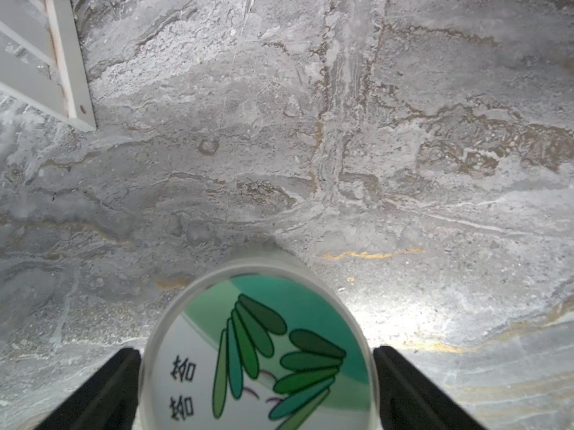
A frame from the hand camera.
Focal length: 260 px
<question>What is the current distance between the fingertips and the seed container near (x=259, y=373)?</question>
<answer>I'd put it at 8mm.</answer>
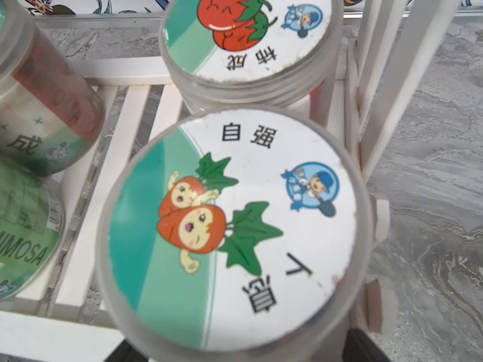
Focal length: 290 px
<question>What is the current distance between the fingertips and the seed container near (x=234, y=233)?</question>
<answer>I'd put it at 38mm.</answer>
